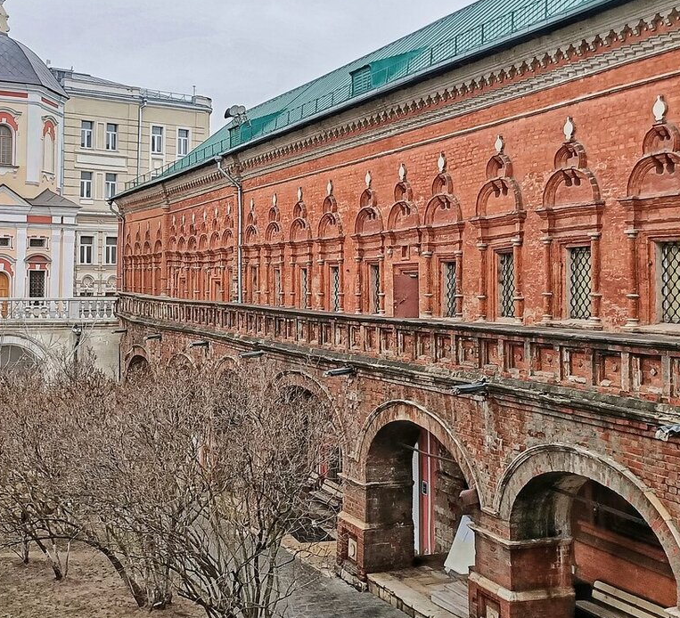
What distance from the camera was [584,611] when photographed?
14.9 meters

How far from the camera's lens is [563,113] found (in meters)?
13.4

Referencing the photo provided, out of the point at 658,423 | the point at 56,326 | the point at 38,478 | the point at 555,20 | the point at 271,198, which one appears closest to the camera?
the point at 658,423

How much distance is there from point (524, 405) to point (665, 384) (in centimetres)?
253

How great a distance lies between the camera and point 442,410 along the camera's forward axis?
1434 centimetres

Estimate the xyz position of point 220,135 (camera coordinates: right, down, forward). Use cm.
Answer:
(-467, -678, 3451)

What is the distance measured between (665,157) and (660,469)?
162 inches

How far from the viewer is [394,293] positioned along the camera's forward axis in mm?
18270

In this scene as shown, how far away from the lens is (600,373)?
11212 mm

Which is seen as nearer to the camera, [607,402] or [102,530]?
[607,402]

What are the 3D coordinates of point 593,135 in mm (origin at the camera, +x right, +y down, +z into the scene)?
(3640, -2501, 12952)

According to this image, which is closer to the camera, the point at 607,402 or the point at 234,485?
the point at 607,402

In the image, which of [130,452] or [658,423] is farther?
[130,452]

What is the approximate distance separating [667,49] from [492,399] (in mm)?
5306

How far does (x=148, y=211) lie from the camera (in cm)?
3456

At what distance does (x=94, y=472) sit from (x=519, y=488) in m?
6.30

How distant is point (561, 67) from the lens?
1334 cm

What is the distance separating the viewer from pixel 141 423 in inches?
568

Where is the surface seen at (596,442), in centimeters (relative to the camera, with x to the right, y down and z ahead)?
(312, 161, 1124)

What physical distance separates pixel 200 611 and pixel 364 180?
9026mm

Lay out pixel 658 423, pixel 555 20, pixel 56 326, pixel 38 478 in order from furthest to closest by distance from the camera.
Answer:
pixel 56 326 → pixel 38 478 → pixel 555 20 → pixel 658 423

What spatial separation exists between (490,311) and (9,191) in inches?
1088

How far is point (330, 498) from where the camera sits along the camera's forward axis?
20285mm
